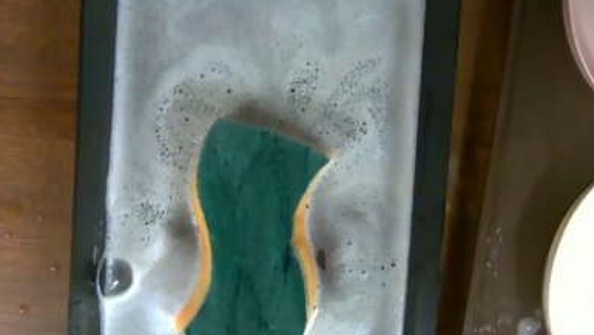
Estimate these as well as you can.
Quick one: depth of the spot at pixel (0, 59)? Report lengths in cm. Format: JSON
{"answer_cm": 27.7}
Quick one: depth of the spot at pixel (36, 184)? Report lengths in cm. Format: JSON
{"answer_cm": 28.1}
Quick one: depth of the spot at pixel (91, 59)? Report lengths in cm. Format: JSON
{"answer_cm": 27.7}
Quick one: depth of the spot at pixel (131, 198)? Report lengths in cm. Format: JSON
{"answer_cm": 28.4}
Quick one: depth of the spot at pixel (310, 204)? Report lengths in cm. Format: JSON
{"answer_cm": 29.3}
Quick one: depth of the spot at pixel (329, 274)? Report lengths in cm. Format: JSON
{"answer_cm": 29.6}
